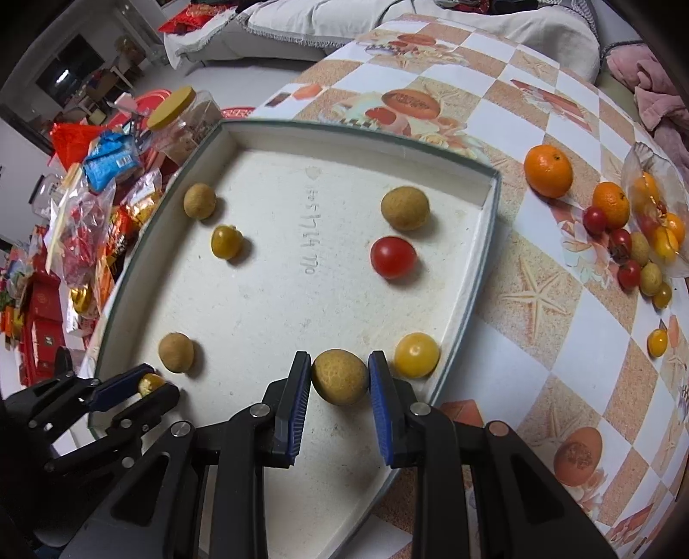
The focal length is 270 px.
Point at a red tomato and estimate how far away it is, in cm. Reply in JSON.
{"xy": [393, 256], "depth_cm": 12.7}
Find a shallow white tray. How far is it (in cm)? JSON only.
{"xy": [486, 240], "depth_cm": 10.9}
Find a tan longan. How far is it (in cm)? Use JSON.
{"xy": [339, 376], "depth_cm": 10.8}
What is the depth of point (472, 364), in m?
0.127
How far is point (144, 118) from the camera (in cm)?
41.3
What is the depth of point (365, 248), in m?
0.150
